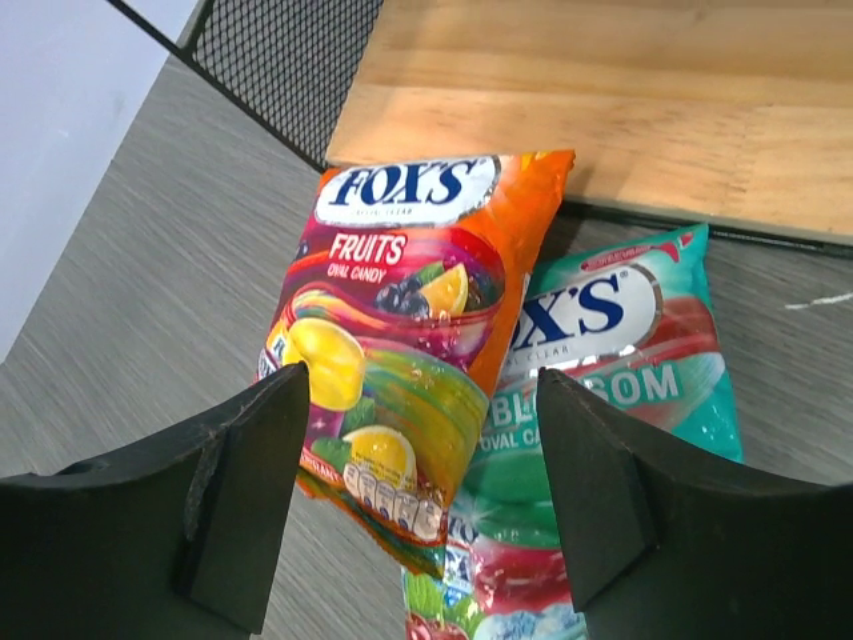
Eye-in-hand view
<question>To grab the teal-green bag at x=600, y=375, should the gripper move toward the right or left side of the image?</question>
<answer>right</answer>
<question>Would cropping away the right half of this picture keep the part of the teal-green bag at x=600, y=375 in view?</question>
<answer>no</answer>
